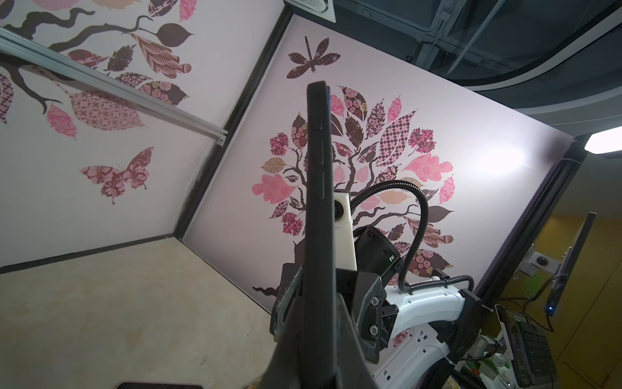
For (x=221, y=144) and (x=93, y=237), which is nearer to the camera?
(x=93, y=237)

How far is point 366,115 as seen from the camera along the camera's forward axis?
785mm

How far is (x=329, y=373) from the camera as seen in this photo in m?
0.056

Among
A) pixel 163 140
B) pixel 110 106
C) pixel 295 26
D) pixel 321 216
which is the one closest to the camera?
pixel 321 216

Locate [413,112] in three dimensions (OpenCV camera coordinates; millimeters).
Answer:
(341, -235, 750)

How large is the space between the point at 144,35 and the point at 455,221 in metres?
0.975

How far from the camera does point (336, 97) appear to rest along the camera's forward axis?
2.667 ft

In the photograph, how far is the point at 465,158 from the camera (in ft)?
2.320

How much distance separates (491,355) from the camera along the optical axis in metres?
0.653

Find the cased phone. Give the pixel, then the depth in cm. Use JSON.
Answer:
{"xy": [317, 188], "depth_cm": 7.8}

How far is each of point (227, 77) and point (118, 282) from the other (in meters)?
0.656

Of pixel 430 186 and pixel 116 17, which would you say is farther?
pixel 430 186

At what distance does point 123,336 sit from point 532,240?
1.063m

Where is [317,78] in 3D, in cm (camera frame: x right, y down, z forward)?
(1.3, -38.2, 83.3)

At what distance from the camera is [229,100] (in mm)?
834

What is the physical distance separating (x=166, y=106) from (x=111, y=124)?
13.1 cm

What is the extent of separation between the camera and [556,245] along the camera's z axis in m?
0.639

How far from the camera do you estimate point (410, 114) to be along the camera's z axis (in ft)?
2.467
